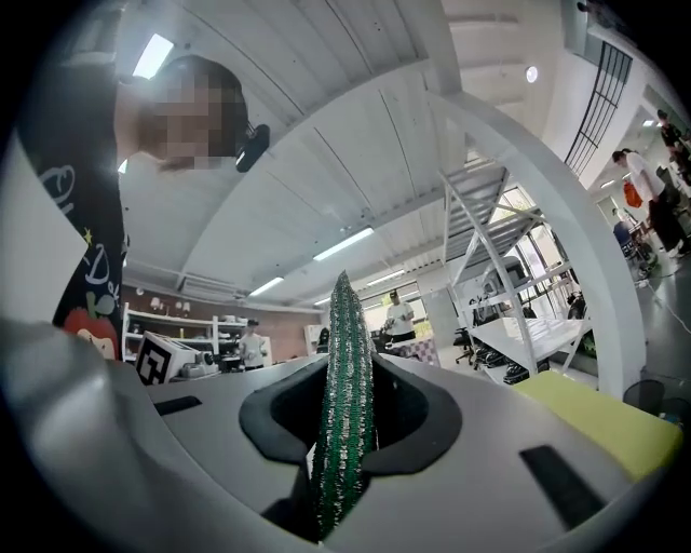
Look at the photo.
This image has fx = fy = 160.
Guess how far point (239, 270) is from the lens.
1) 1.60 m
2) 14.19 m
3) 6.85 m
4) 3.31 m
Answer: 4) 3.31 m
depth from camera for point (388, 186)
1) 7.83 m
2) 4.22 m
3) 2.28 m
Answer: 3) 2.28 m
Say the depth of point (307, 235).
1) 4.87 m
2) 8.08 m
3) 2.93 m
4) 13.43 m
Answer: 3) 2.93 m
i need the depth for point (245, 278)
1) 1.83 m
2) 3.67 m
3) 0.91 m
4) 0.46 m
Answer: 2) 3.67 m
